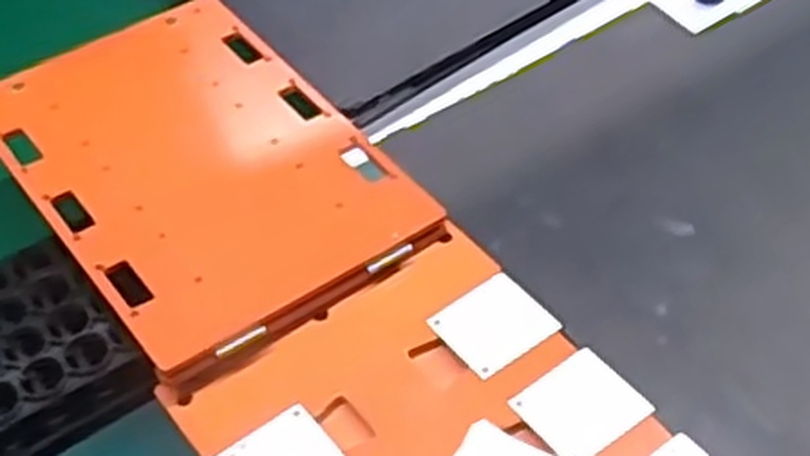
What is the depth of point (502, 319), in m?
0.480
